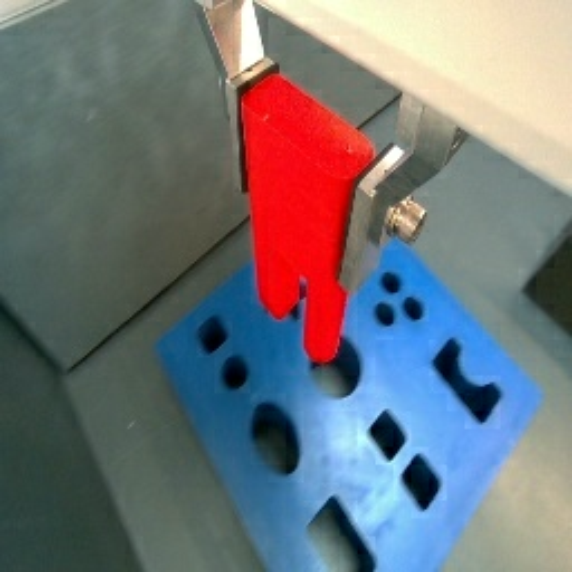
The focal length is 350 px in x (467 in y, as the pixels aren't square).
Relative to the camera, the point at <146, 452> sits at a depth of 30.1 cm.
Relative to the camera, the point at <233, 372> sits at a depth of 30.1 cm.
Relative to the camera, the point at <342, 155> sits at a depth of 11.2 cm.
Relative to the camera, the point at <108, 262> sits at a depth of 33.2 cm.
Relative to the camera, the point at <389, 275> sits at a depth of 32.4 cm.
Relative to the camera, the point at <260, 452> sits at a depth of 29.9 cm.
